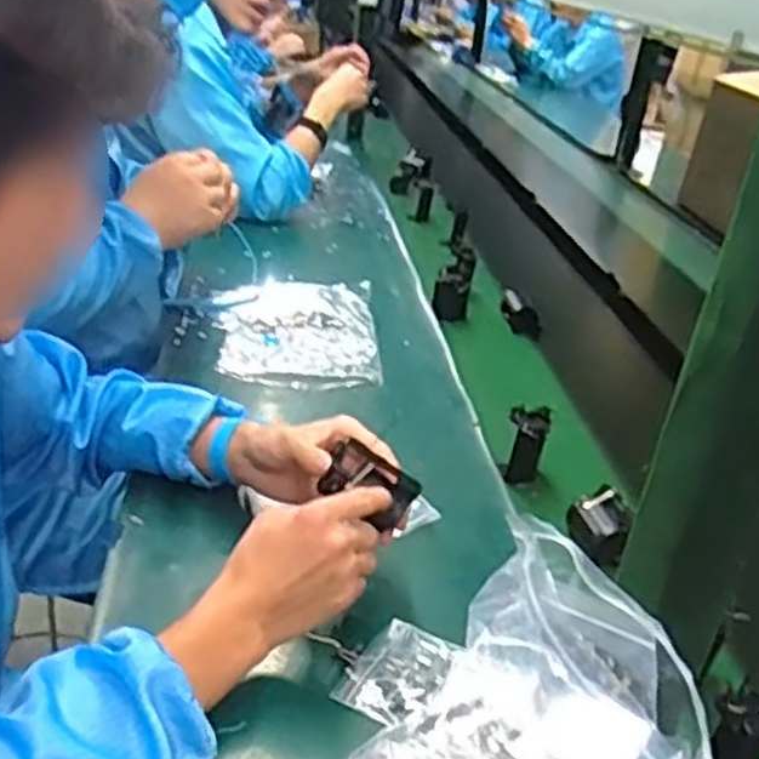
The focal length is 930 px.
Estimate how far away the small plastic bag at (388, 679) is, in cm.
65.8
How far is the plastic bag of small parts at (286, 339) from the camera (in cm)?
118.3
